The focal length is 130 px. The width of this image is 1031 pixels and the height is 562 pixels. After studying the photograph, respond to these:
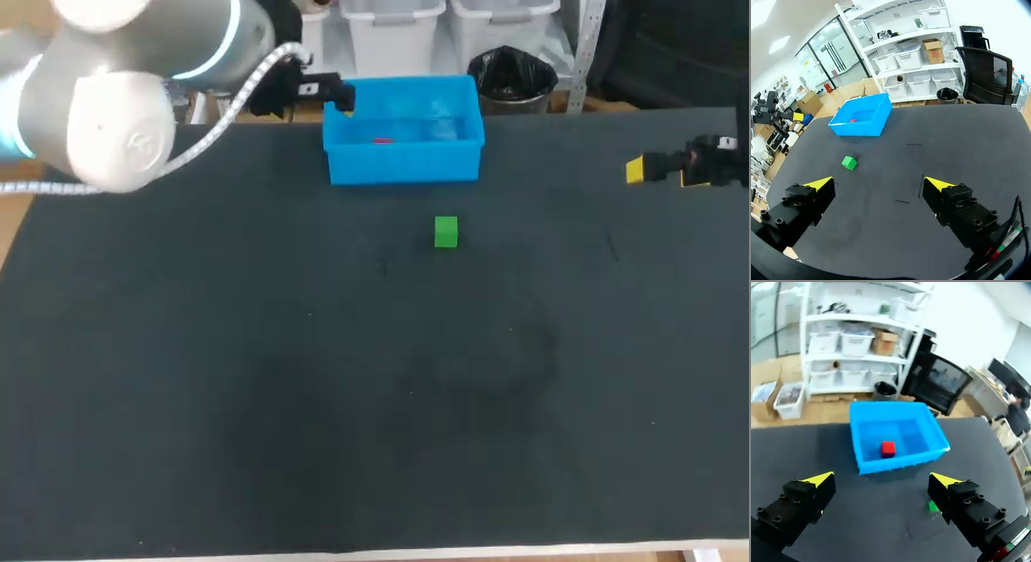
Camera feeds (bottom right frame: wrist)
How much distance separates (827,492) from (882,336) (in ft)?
4.136

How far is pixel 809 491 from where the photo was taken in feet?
0.200

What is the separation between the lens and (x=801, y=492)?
0.057m

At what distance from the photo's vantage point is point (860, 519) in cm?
19.8

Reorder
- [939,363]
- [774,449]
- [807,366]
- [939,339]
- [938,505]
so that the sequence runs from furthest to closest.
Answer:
1. [939,339]
2. [807,366]
3. [939,363]
4. [774,449]
5. [938,505]

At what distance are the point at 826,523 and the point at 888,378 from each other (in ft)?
4.777

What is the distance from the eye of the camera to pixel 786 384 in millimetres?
1086

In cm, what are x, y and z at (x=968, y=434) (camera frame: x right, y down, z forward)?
(33.3, 5.1, 48.7)

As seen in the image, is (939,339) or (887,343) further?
(939,339)

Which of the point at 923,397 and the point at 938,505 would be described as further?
the point at 923,397

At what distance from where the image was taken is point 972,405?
8.219 feet

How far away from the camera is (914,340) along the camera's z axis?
3.741ft

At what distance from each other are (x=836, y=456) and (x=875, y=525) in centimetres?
17.8

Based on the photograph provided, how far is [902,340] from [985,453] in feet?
5.157

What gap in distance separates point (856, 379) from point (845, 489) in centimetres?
128.4

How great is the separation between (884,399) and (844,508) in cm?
120.1

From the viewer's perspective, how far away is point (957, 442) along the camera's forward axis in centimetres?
43.4

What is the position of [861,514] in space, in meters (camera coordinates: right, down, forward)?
(-0.057, 0.186, 0.206)

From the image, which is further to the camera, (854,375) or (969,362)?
(969,362)

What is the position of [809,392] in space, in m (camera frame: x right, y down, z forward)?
(-0.913, -0.349, 1.233)

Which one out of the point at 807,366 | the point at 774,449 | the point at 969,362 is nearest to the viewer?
the point at 774,449

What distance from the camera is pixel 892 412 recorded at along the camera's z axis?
376 mm

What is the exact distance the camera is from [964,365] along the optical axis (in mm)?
2147
